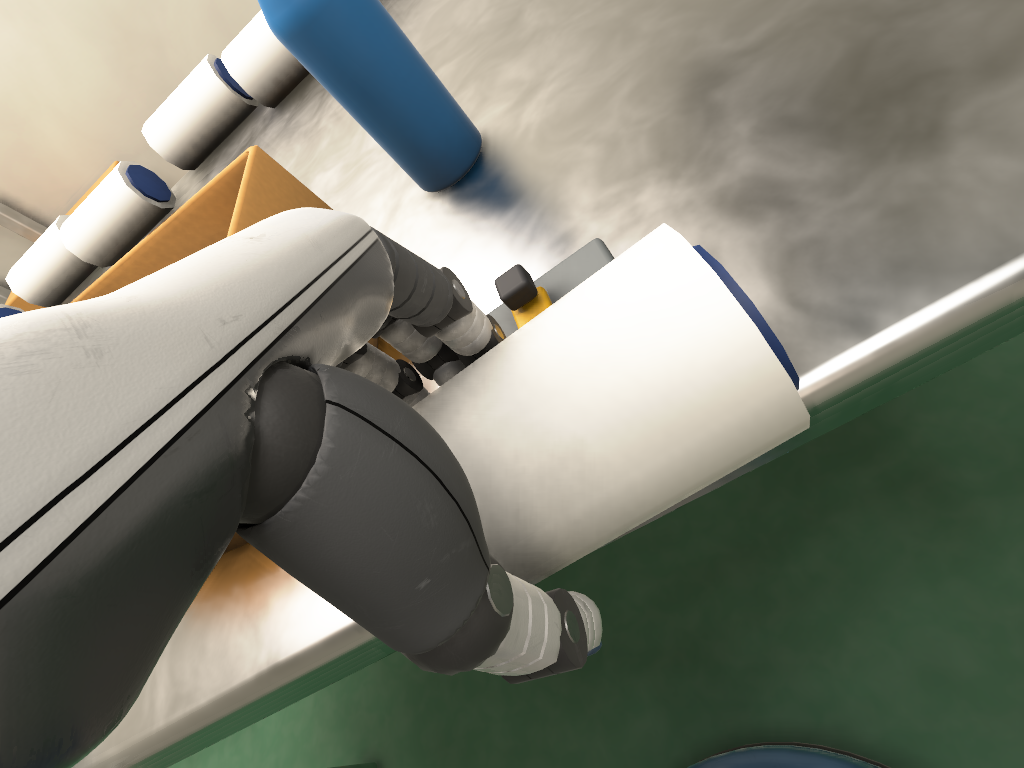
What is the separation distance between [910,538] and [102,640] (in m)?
1.071

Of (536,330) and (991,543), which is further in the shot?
(991,543)

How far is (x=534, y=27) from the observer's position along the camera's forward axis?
474 mm

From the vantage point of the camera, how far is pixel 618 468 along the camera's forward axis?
17.4 cm

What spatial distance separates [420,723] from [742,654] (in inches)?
28.02

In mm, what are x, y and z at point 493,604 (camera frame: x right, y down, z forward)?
(-4, 53, 130)

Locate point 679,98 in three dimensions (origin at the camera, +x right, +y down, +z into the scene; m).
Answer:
(0.103, -0.176, 0.334)

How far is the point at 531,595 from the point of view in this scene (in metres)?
0.154

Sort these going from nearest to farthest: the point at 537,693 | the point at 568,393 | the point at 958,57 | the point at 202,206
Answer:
1. the point at 568,393
2. the point at 958,57
3. the point at 202,206
4. the point at 537,693

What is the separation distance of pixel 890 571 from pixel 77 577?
1.064 metres

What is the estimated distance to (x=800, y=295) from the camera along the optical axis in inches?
9.34

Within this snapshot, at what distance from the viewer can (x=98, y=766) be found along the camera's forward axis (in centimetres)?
36.6

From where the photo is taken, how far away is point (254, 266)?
109 millimetres

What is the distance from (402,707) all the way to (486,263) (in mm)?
1211

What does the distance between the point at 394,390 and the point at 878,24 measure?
1.011 feet

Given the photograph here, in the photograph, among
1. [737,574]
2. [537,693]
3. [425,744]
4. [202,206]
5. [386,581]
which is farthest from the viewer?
[425,744]

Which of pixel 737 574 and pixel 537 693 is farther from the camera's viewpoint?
pixel 537 693

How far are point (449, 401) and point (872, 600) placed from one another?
945 millimetres

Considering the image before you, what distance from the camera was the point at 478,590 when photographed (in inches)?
4.95

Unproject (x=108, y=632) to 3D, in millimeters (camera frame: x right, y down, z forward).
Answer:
(-52, 32, 69)

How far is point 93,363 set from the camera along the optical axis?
0.247 feet

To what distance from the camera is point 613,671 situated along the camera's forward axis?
101.8cm

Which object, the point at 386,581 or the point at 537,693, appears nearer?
the point at 386,581
